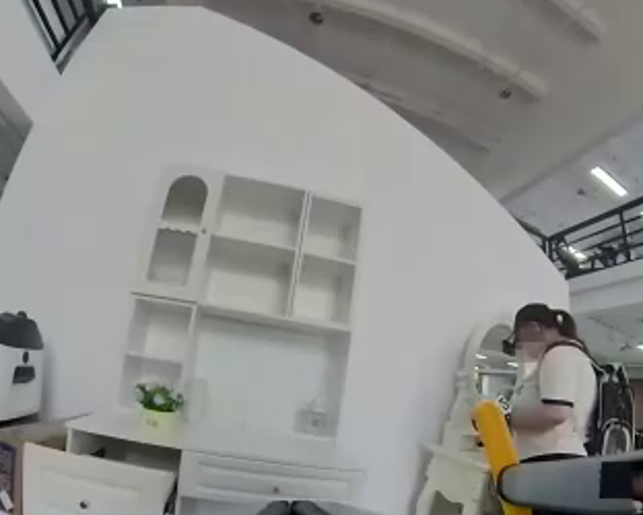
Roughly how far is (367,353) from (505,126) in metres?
5.23

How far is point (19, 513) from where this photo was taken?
1.532 ft

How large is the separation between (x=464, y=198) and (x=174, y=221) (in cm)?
182.4

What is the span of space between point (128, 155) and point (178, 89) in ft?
1.89

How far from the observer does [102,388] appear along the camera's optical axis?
1.19 metres

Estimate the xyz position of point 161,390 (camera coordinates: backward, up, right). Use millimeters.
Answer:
(-831, -395, -503)

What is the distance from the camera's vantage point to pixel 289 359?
146.3cm

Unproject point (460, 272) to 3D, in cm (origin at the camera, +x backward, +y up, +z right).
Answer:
(-190.6, -6.7, 86.6)

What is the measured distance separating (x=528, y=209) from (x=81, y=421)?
633.5 centimetres

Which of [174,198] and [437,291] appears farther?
[437,291]

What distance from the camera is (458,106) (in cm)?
496.8

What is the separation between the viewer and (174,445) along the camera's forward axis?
2.388ft

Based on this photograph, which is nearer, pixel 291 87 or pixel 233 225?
pixel 233 225

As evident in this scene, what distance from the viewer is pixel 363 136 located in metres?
2.06

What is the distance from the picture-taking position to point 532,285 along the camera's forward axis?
209.9 cm

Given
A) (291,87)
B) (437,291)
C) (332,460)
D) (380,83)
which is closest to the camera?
(332,460)

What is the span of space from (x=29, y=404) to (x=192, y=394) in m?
0.73

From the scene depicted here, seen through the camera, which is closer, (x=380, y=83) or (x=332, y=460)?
(x=332, y=460)

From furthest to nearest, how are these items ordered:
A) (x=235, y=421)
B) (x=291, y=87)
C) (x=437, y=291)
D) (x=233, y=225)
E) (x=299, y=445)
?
(x=291, y=87)
(x=437, y=291)
(x=233, y=225)
(x=235, y=421)
(x=299, y=445)

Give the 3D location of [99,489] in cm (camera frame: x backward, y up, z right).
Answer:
(-47.0, -49.9, -51.3)

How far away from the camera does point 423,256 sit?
6.101 feet

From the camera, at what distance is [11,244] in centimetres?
133.1

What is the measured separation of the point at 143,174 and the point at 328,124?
1.15m
